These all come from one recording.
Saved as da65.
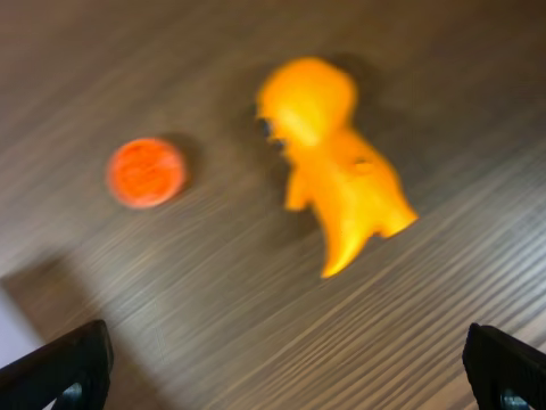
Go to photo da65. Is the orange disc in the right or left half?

Left

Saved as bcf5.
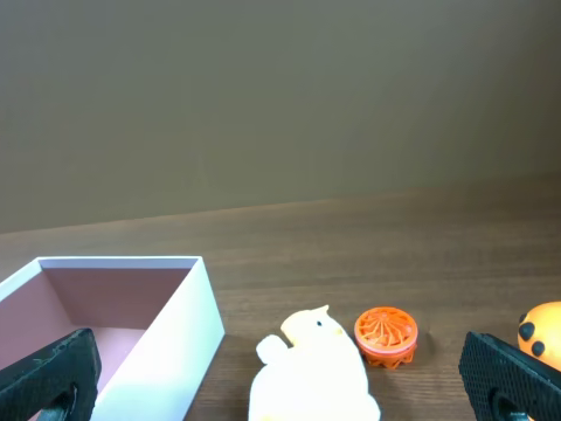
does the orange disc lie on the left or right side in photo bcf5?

Right

